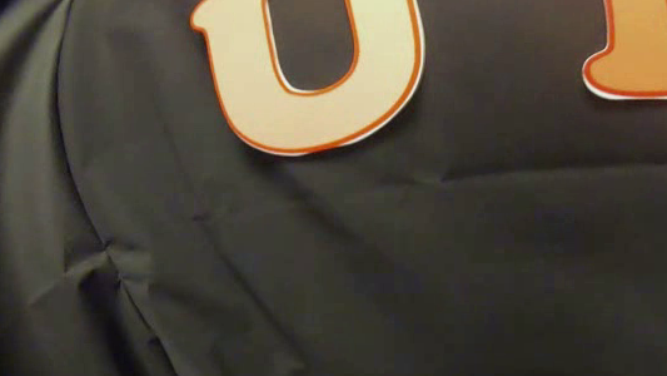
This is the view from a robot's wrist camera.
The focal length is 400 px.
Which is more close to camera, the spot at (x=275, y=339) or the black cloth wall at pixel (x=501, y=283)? The black cloth wall at pixel (x=501, y=283).
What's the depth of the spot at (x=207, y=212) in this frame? ~55.5 centimeters.
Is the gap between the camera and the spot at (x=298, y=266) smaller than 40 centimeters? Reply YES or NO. NO.
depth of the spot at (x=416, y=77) ~36.7 centimeters.
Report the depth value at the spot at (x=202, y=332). ~60.1 centimeters.
